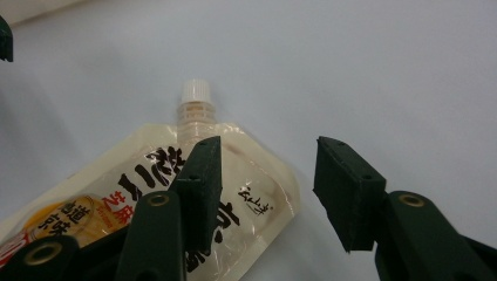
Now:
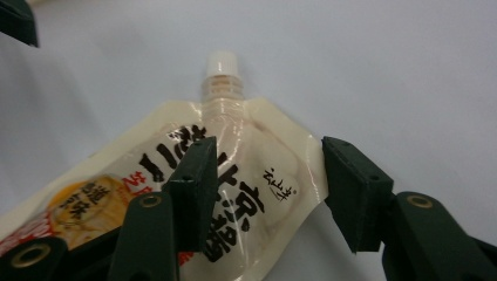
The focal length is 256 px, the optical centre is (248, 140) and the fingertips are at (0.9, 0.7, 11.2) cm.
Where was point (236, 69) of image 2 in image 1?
[208, 96]
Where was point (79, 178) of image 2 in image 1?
[57, 199]
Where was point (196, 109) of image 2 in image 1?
[172, 132]
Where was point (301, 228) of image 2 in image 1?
[275, 241]
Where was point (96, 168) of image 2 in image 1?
[75, 188]
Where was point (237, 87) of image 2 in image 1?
[210, 112]
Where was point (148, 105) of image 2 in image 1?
[125, 128]
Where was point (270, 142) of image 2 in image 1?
[244, 163]
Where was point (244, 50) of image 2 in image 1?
[216, 78]
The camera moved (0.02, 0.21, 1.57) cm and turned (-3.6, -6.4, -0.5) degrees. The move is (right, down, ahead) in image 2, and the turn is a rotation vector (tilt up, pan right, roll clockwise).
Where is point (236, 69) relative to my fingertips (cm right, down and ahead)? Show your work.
In image 1: (208, 96)
Lens distortion: small
Without the rotation = (208, 96) rotated by (3.6, 6.4, 0.5) degrees = (237, 80)
Shift in y = 80 - 69 = 11 px
Pixels from centre = 80 - 140 = -60 px
Depth = (focal length · move down - pixels from centre · move ahead) / shift = (256 · 0.21 - (-60) · 1.57) / 11 = (53.76 - (-94.2)) / 11 = 147.96 / 11 = 13.5 cm
Right of the camera = (x - centre x) · depth / focal length = (236 - 248) · 13.5 / 256 = -0.6 cm
Down from the camera = (y - centre y) · depth / focal length = (69 - 140) · 13.5 / 256 = -3.7 cm
From the fingertips = (right, down, depth) - fingertips = (-0.6, -3.7, 13.5) - (0.9, 0.7, 11.2) = (-1.5, -4.4, 2.3) cm
Between the fingers? no
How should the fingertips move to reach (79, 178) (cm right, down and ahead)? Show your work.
In image 1: (57, 199)
Lens distortion: small
Without the rotation = (57, 199) rotated by (3.6, 6.4, 0.5) degrees = (100, 177)
Shift in x = 100 - 79 = 21 px
Pixels from centre = 100 - 248 = -148 px
Depth = (focal length · move right - pixels from centre · move ahead) / shift = (256 · 0.02 - (-148) · 1.57) / 21 = (5.12 - (-232.36)) / 21 = 237.48 / 21 = 11.3 cm
Right of the camera = (x - centre x) · depth / focal length = (79 - 248) · 11.3 / 256 = -7.5 cm
Down from the camera = (y - centre y) · depth / focal length = (178 - 140) · 11.3 / 256 = 1.7 cm
From the fingertips = (right, down, depth) - fingertips = (-7.5, 1.7, 11.3) - (0.9, 0.7, 11.2) = (-8.4, 1.0, 0.1) cm
Between the fingers? no
